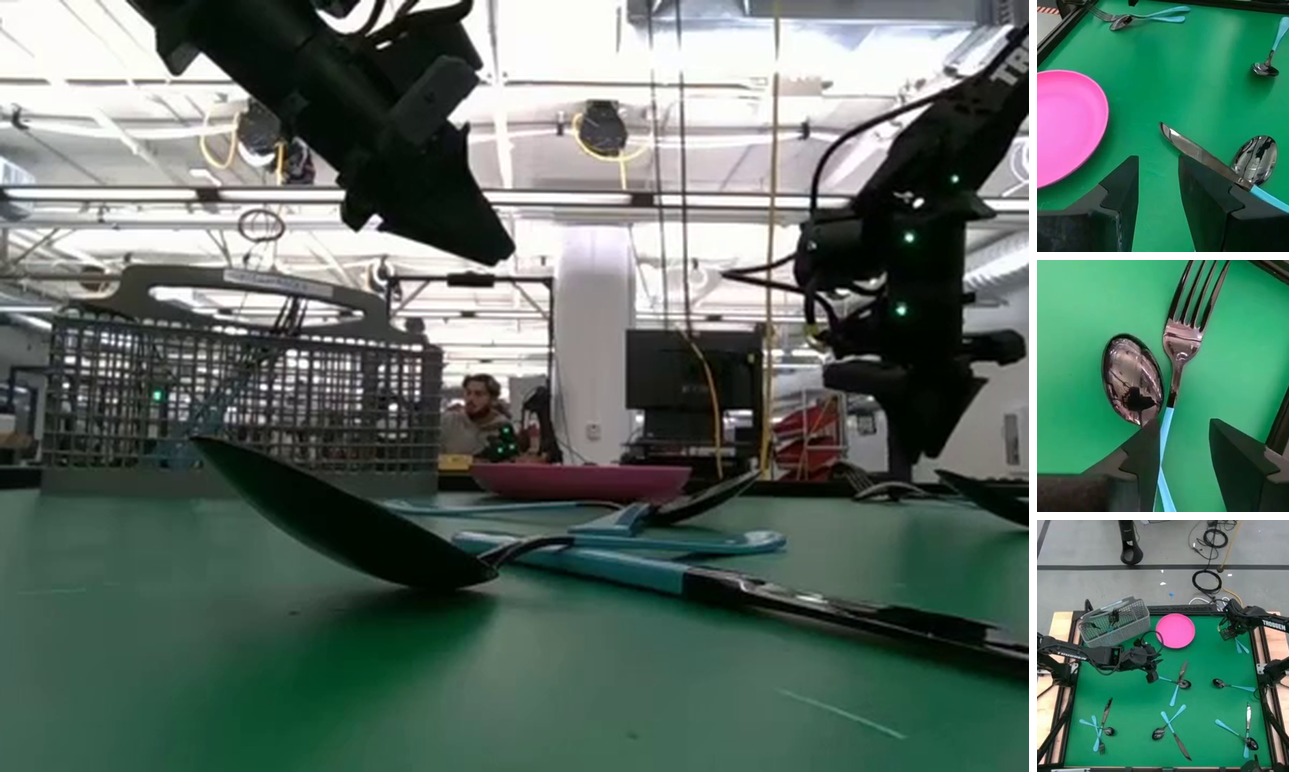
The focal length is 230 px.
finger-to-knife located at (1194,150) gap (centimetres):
17
